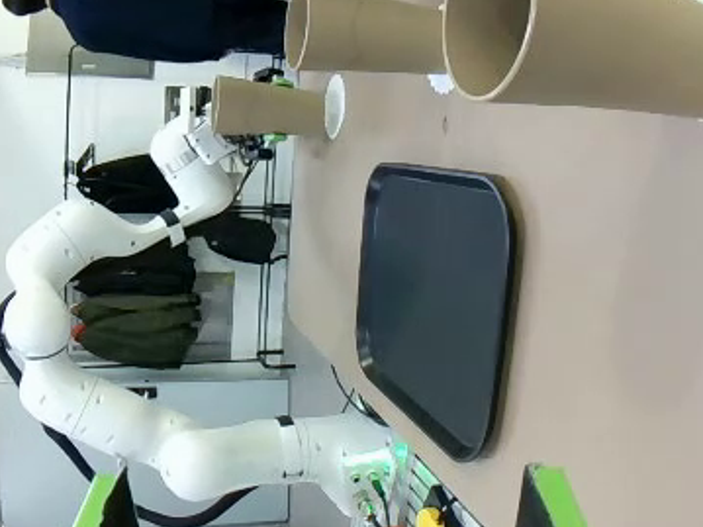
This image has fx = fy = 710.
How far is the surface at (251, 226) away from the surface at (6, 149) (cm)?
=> roughly 161.0 centimeters
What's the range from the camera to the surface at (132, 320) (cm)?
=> roughly 412.4 centimeters
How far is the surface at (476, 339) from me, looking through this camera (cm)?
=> roughly 63.7 centimeters
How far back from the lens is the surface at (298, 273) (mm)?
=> roughly 1217 millimeters
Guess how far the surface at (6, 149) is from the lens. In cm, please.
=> roughly 394.9 centimeters
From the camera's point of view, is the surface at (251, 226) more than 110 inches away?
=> yes
